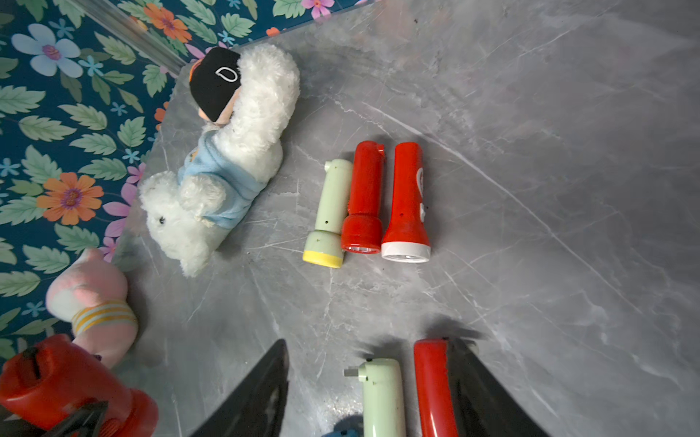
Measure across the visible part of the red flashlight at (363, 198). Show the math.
Real size: about 12.1 cm
Edge pixels: (360, 252), (368, 141)
Size in pixels = sqrt((368 - 360)^2 + (252 - 141)^2) = 111 px
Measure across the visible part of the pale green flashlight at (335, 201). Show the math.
Real size: about 11.9 cm
Edge pixels: (321, 264), (345, 159)
Size in pixels = sqrt((345 - 321)^2 + (264 - 159)^2) = 108 px
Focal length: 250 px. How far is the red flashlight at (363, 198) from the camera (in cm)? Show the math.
Distance = focal length * real size / size in pixels = 250 * 12.1 / 111 = 27.3 cm
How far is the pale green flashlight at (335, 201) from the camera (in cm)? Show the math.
Distance = focal length * real size / size in pixels = 250 * 11.9 / 108 = 27.5 cm
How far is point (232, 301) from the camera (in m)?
0.356
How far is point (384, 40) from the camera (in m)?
0.365
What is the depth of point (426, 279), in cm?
25.2
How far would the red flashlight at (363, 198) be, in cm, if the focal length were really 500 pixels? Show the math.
Distance = focal length * real size / size in pixels = 500 * 12.1 / 111 = 54.5 cm
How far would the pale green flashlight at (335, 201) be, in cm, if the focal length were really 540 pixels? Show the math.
Distance = focal length * real size / size in pixels = 540 * 11.9 / 108 = 59.5 cm
